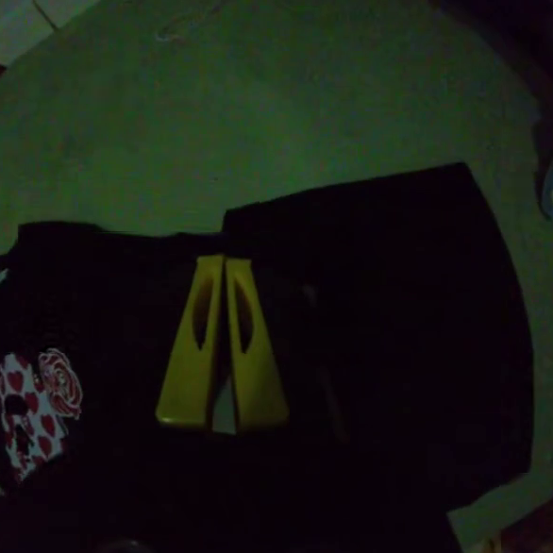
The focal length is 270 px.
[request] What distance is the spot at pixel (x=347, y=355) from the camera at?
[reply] 25.7 centimeters
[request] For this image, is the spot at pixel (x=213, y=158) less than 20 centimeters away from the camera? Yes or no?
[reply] no
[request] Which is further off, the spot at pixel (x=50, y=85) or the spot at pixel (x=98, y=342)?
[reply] the spot at pixel (x=50, y=85)
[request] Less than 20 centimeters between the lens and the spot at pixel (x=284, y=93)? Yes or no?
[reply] no
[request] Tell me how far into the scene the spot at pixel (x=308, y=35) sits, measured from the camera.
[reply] 35.8 centimeters
